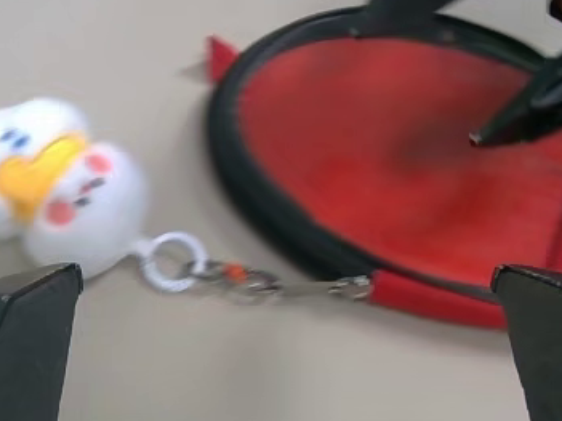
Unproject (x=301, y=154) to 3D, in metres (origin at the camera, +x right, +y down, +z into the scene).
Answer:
(0.008, -0.021, 0.244)

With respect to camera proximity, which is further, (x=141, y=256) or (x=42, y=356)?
(x=141, y=256)

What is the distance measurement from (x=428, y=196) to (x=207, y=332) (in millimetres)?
96

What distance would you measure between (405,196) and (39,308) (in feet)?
0.57

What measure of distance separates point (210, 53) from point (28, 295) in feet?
0.76

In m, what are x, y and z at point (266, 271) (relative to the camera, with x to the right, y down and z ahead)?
(-0.005, 0.021, 0.220)

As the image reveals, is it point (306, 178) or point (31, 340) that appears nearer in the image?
point (31, 340)

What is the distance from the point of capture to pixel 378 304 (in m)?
0.21

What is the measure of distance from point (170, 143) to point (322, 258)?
0.09 metres

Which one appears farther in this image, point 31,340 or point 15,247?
point 15,247

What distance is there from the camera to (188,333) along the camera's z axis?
8.00 inches

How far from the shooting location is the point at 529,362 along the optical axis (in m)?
0.10

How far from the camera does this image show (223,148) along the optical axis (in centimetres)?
24.5

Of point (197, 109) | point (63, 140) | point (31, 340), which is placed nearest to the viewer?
point (31, 340)

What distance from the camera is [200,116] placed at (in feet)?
0.90

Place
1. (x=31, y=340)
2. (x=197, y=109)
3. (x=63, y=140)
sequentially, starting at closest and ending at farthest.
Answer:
(x=31, y=340) < (x=63, y=140) < (x=197, y=109)

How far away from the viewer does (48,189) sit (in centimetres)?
18.7

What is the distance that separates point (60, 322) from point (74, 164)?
110 millimetres

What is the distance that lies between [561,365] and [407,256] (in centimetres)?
13.2

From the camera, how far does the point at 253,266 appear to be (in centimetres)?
22.2

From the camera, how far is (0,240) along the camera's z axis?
0.21m

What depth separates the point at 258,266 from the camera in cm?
22.2

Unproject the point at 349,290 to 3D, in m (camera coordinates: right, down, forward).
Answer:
(0.023, 0.027, 0.212)
